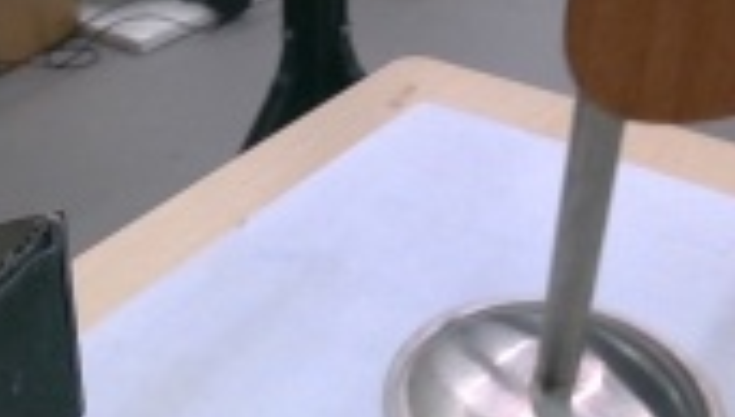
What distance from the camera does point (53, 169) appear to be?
5.942ft

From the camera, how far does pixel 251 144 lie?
147.3 centimetres

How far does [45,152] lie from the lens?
6.117 feet

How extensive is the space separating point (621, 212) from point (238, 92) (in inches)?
64.39

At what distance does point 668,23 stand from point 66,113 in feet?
6.223

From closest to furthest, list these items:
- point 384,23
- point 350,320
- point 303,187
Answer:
point 350,320 < point 303,187 < point 384,23

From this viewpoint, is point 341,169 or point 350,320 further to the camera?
point 341,169

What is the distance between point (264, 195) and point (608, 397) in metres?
0.253

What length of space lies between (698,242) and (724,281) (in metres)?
0.036

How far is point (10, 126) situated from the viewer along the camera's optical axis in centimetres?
195.5

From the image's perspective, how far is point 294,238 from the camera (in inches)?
20.73

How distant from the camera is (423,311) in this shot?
18.67 inches

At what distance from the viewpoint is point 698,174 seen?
612 millimetres

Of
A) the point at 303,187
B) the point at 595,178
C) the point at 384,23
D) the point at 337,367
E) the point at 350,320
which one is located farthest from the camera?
the point at 384,23

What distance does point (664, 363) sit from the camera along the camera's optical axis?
0.437 m

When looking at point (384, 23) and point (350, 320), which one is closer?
point (350, 320)

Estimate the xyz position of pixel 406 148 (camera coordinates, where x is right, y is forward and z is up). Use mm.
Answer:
(25, 613, 39)

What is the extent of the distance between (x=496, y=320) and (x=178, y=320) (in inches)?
6.21

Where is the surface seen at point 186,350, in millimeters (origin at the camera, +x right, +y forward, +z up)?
(-87, 446, -68)

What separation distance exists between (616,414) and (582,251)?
0.089 meters

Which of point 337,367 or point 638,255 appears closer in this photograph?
point 337,367

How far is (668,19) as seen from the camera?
266 mm

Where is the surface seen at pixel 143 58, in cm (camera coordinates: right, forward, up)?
(-54.1, 224.6, 36.3)
